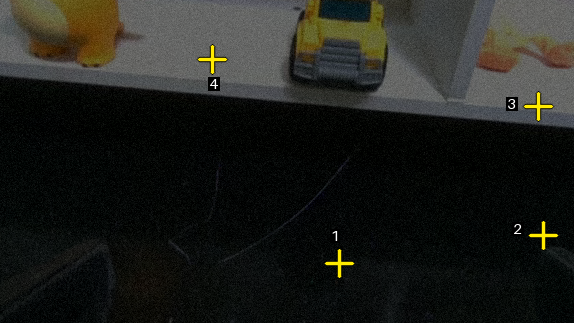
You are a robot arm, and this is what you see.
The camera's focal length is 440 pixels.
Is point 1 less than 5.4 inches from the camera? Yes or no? no
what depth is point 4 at Approximately 12.5 inches.
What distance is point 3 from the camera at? It's 11.4 inches away.
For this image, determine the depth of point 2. It's roughly 13.0 inches from the lens.
